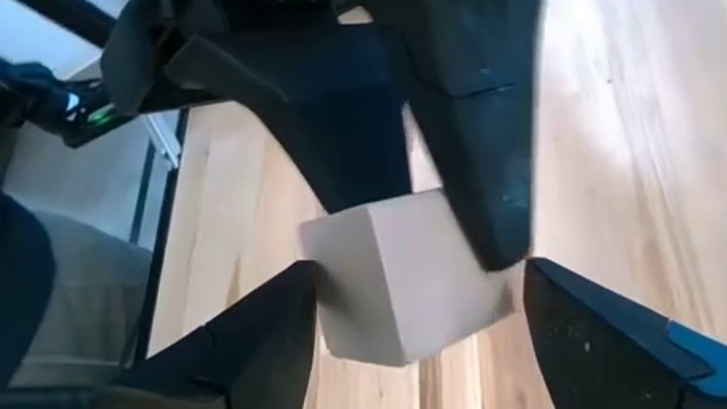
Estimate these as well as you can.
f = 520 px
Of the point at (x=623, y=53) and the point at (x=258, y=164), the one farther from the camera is the point at (x=258, y=164).
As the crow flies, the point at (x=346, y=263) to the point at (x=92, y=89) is 81.4 centimeters.
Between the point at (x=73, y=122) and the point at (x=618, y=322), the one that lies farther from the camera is the point at (x=73, y=122).
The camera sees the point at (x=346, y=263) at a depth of 10.5 centimeters.
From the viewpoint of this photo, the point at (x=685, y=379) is 5.8 centimeters away.
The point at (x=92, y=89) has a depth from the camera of 78.3 centimeters.
